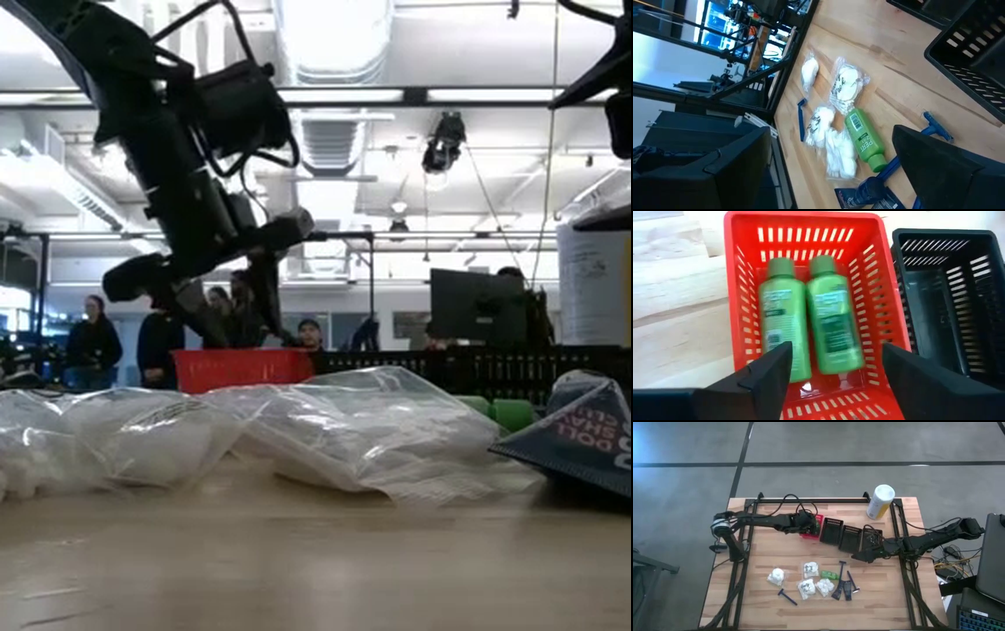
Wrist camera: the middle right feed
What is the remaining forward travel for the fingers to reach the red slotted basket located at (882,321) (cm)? 4.2 cm
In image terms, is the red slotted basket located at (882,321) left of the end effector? No
